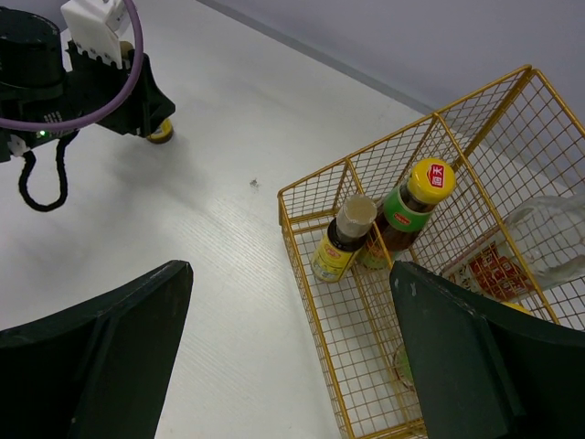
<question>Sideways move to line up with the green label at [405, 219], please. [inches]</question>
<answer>right: 3.7 inches</answer>
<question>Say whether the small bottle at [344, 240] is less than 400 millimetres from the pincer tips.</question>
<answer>yes</answer>
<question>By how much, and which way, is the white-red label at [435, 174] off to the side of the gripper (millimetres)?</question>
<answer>right: 105 millimetres</answer>
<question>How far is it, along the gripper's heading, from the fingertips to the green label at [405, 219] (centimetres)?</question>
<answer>11.2 centimetres</answer>
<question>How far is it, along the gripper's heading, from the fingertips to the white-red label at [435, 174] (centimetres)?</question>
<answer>11.2 centimetres</answer>
